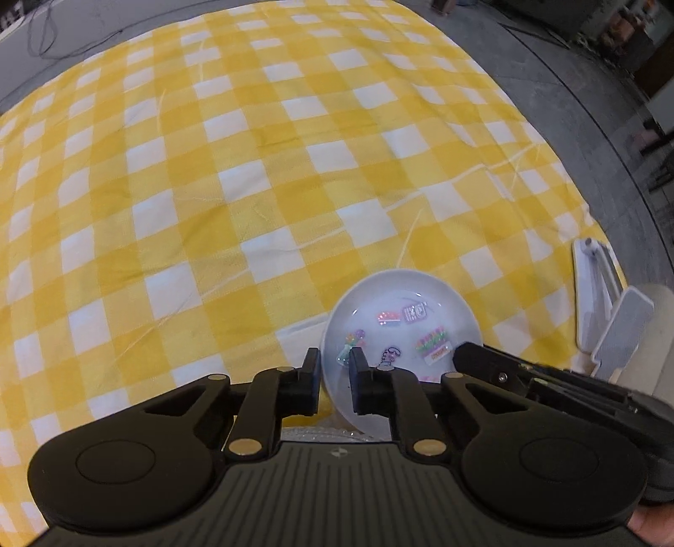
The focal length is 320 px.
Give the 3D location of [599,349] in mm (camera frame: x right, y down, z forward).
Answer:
(202, 54, 176)

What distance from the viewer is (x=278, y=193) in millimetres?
194

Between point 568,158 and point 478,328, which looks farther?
point 568,158

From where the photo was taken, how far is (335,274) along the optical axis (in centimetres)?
18.4

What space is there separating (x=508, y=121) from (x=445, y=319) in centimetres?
24.6

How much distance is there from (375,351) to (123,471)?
14.0 centimetres

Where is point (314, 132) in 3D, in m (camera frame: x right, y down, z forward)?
(-0.018, -0.110, 0.214)

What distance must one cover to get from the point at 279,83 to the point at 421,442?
27.1cm

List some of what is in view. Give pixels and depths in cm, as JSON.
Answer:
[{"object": "grey floor", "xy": [569, 84], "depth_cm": 126.8}, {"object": "white bowl", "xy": [405, 324], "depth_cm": 17.8}, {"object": "yellow checked cloth", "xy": [253, 168], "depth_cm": 19.6}]

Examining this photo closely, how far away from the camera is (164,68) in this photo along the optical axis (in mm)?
215

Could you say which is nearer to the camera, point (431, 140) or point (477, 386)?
point (477, 386)

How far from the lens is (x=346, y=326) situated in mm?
171

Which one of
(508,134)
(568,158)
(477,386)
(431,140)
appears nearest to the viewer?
(477,386)

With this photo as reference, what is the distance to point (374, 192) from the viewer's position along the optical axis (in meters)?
0.21

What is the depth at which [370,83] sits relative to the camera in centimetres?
24.3

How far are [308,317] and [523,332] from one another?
152 mm

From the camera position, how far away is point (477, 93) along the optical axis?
0.28 metres

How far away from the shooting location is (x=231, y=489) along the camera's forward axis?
4.7cm
